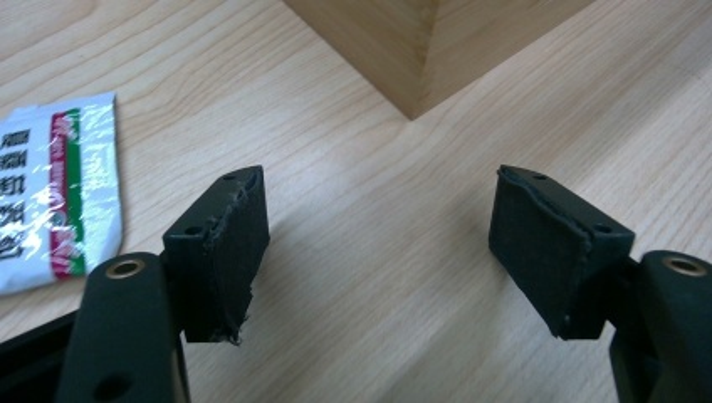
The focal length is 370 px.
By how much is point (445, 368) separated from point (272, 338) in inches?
1.74

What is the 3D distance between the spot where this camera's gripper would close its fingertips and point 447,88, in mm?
45

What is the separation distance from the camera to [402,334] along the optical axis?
9.4cm

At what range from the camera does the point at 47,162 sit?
4.08 inches

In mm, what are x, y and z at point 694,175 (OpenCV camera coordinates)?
(108, -8, 116)

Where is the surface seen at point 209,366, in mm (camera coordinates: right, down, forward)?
(-36, 41, 90)

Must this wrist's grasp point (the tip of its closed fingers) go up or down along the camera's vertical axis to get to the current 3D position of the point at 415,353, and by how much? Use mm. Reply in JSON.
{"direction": "down", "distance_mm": 36}

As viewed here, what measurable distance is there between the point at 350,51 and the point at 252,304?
90 mm

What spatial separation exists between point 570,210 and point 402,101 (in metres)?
0.069

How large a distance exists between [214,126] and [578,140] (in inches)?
4.78

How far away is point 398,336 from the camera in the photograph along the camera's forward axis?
94mm

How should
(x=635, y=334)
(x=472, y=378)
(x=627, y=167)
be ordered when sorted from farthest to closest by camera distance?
(x=627, y=167), (x=472, y=378), (x=635, y=334)

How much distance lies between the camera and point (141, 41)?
13.7 centimetres

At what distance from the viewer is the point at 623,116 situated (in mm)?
126

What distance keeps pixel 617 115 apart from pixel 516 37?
4.4 cm

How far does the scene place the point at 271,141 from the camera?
0.389 ft

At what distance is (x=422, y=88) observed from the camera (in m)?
0.109

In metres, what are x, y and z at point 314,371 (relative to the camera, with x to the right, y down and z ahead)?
(-0.010, 0.042, 0.090)

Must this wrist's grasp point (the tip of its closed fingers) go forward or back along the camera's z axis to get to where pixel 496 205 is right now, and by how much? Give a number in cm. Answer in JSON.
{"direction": "back", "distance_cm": 2.2}

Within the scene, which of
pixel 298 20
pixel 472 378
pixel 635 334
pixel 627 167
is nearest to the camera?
pixel 635 334

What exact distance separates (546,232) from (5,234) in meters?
0.127

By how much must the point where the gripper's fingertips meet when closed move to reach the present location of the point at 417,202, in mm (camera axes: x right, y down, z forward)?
(9, -2, -1)

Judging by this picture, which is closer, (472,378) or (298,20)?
(472,378)

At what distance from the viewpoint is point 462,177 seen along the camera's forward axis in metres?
0.114

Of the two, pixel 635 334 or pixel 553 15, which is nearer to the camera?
pixel 635 334

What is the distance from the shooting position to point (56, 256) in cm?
9.3
